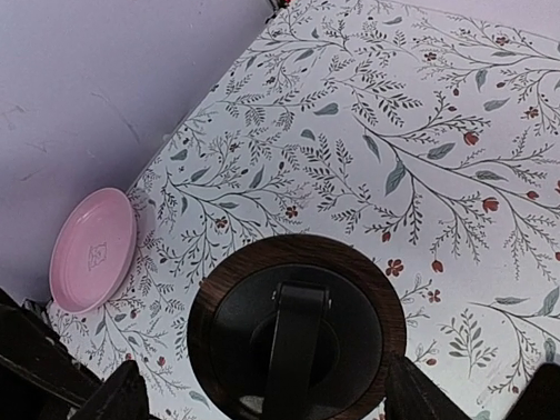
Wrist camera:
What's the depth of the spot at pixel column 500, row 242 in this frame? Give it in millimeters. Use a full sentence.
In this image, the depth of the spot at pixel column 500, row 242 is roughly 289 mm.

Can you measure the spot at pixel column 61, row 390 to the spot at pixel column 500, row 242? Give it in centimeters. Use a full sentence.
The segment joining the spot at pixel column 61, row 390 and the spot at pixel column 500, row 242 has a length of 32.3 cm.

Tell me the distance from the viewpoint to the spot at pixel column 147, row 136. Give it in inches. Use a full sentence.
The spot at pixel column 147, row 136 has a depth from the camera of 24.0 in.

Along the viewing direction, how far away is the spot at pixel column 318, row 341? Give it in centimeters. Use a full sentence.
The distance between the lens and the spot at pixel column 318, row 341 is 14.4 cm.

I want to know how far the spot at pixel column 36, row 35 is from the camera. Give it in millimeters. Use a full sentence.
The spot at pixel column 36, row 35 lies at roughly 412 mm from the camera.

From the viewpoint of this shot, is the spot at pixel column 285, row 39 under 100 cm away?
yep

